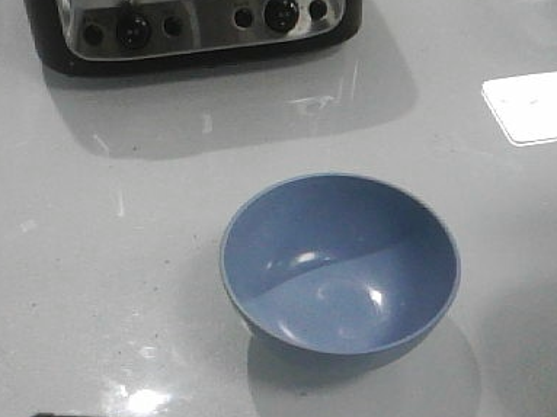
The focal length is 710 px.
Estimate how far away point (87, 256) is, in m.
0.473
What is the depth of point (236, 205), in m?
0.503
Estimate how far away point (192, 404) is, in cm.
40.5
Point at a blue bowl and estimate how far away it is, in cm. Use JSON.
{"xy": [341, 266], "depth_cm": 45.8}
